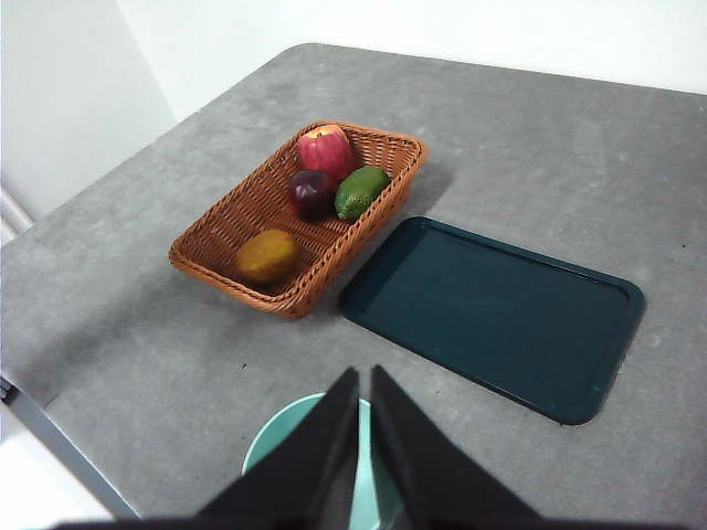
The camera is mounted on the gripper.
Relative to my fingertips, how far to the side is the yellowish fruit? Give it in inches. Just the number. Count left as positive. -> +4.1
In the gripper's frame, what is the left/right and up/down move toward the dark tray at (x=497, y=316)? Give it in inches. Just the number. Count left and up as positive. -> [-5.2, -6.0]
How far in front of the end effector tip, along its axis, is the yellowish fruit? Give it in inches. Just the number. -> 15.7
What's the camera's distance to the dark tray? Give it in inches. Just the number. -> 19.1
